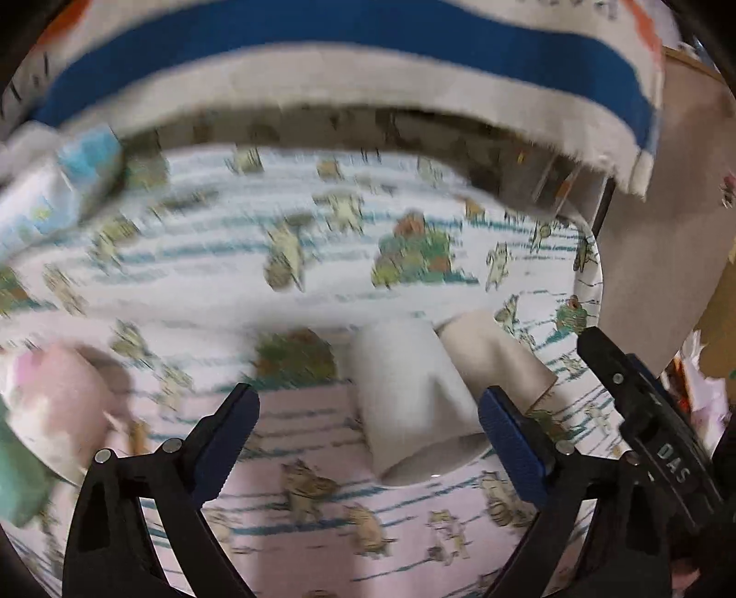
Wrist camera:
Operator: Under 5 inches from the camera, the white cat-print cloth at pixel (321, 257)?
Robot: No
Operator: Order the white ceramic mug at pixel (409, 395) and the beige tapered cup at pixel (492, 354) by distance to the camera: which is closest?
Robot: white ceramic mug
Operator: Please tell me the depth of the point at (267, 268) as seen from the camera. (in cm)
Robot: 18.3
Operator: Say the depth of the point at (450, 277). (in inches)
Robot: 9.6
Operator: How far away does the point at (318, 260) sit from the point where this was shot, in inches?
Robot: 7.6
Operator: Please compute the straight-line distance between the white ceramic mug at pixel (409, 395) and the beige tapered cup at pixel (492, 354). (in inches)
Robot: 3.6
